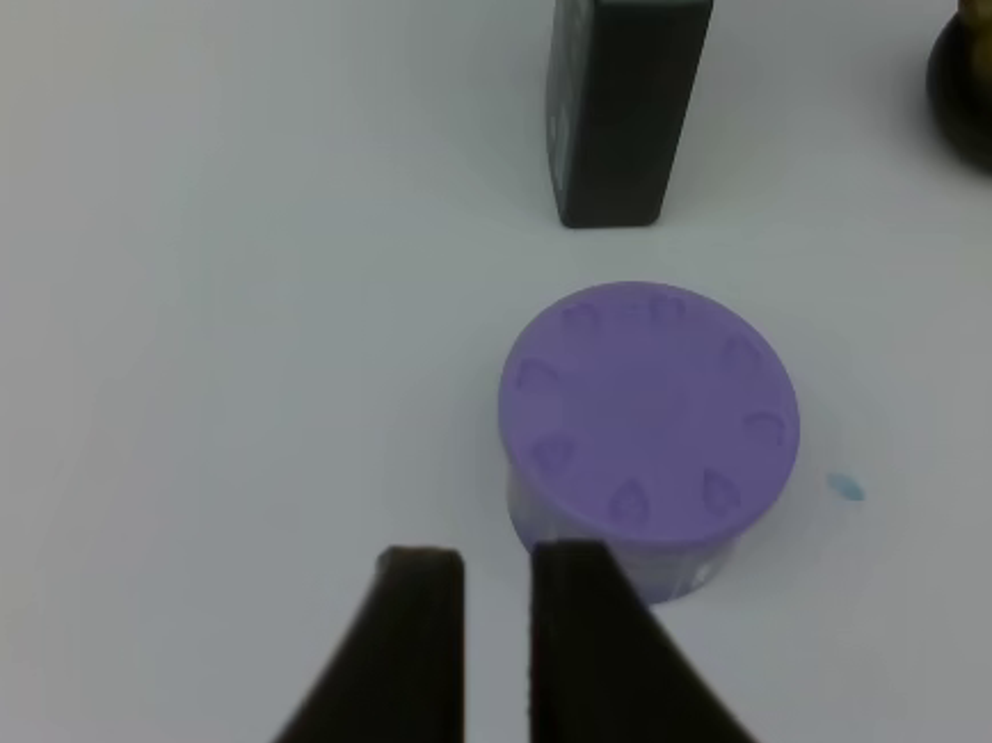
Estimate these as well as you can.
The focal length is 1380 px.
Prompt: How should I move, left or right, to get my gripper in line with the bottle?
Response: Right.

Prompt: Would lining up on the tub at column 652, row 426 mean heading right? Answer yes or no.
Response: Yes.

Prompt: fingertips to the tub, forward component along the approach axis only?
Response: About 201 mm.

